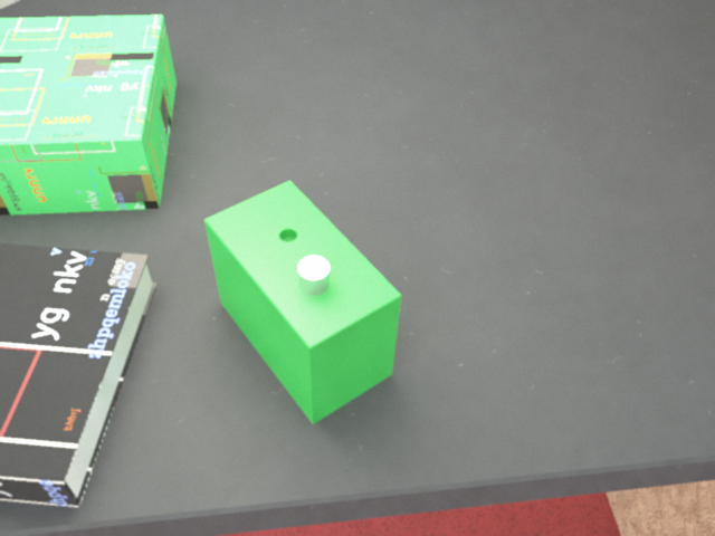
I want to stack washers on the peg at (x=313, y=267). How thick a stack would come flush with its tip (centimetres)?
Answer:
1.1
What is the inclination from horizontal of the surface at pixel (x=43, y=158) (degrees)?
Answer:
90
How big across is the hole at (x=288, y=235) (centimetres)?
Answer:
0.9
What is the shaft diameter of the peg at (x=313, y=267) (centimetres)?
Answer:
1.4
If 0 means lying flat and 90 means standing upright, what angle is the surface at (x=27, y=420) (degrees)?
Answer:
0
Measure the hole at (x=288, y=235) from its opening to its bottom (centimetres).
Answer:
0.6
